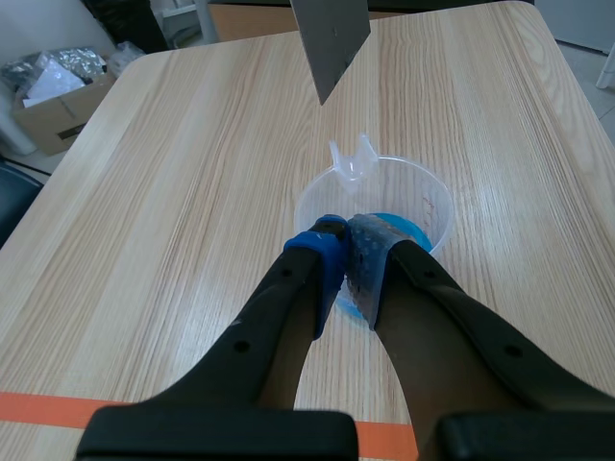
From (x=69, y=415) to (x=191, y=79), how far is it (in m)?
0.442

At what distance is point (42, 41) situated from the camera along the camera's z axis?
1.745 m

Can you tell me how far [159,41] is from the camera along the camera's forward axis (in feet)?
6.610

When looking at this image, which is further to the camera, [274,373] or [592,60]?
[592,60]

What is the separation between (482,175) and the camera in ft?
1.090

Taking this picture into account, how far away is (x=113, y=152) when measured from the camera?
1.517ft

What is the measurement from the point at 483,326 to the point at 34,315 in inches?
15.23

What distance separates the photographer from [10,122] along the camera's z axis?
1690mm

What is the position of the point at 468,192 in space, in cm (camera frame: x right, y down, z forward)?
(13.6, -3.9, 32.4)

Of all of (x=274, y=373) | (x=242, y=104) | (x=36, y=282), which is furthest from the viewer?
(x=242, y=104)

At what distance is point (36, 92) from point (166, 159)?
1738 millimetres

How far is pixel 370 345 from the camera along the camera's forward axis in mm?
262

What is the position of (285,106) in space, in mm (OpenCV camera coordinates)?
(-30, -157, 451)

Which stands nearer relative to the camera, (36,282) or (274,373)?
(274,373)

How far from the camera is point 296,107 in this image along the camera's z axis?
0.445 m

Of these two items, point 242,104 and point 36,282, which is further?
point 242,104

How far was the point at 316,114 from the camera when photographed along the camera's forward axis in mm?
429

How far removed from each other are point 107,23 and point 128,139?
179.8 cm

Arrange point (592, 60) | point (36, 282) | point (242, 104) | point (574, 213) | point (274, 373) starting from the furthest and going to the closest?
point (592, 60) → point (242, 104) → point (36, 282) → point (574, 213) → point (274, 373)

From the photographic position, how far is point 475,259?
286 millimetres

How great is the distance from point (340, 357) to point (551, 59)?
1.310ft

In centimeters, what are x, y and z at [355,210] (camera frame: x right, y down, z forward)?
(3.2, -1.9, 27.1)

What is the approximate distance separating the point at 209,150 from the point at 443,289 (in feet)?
1.275
